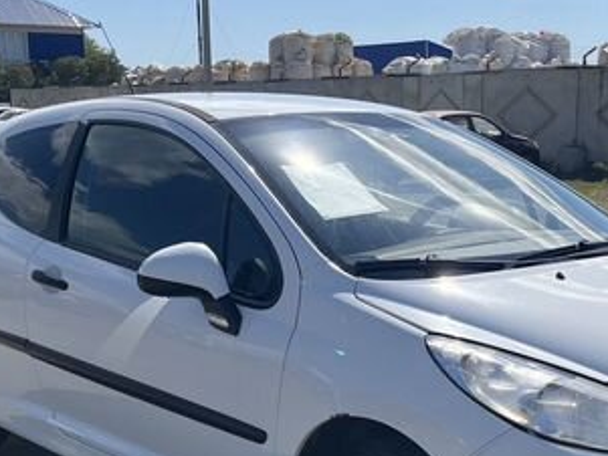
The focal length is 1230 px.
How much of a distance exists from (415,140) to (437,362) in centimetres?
158

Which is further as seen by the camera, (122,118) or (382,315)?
(122,118)

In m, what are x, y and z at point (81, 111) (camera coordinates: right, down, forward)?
(-0.88, -0.46, 5.00)

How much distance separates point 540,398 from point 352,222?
103 centimetres

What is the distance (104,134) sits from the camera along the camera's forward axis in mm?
4790

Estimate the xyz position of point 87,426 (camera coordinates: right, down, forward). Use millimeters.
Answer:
(-789, 728, 4501)

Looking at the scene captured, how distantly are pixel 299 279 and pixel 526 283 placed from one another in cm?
67

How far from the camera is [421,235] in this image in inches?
155

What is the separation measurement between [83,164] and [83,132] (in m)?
0.16

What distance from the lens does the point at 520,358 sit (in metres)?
3.18

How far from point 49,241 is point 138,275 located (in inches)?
37.2

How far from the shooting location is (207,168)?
13.7ft

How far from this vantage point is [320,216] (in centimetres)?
387

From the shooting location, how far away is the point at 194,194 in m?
4.21

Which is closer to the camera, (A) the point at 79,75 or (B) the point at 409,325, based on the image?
(B) the point at 409,325

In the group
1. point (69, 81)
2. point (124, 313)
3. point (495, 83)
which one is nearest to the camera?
point (124, 313)

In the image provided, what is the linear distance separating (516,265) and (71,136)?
2.01 m

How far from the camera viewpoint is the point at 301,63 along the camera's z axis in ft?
130

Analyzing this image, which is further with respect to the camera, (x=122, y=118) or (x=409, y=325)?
(x=122, y=118)

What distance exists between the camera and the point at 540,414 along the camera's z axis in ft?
10.0

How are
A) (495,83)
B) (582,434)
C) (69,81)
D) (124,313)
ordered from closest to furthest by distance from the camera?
(582,434), (124,313), (495,83), (69,81)

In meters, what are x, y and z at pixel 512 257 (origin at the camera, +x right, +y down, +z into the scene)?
(0.66, 0.09, 3.88)

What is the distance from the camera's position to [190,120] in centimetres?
439
